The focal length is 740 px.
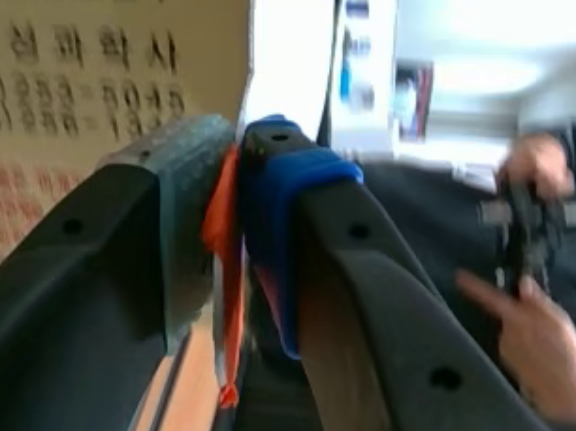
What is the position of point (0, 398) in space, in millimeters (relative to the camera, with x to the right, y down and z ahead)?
(-25, 16, 66)

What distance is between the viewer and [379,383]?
0.215 feet

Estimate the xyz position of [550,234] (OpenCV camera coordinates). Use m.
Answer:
(0.266, 0.019, 0.746)

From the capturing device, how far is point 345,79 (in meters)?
2.46

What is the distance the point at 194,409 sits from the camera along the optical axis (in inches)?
24.07

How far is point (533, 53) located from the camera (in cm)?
272.2

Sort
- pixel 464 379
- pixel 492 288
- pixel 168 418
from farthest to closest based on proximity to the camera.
pixel 492 288 > pixel 168 418 > pixel 464 379

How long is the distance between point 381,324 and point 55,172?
0.12 metres

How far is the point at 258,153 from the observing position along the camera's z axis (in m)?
0.10

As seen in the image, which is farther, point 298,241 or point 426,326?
point 298,241

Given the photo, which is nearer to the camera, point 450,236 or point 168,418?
point 168,418

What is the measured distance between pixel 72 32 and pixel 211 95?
3.1 centimetres

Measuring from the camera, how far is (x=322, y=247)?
8.4 centimetres

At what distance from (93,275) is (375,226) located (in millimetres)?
32

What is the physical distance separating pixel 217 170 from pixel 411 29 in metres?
2.68

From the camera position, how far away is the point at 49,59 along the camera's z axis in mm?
153

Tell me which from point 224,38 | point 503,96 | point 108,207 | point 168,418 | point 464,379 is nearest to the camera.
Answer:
point 464,379

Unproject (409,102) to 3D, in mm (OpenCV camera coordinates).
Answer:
(448, -418, 2690)

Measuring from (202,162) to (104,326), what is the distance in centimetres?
3.1

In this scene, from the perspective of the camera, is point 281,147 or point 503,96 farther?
point 503,96

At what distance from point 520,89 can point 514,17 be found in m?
0.37

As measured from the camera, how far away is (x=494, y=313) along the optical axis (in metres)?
0.77

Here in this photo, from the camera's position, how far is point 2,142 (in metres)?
0.17
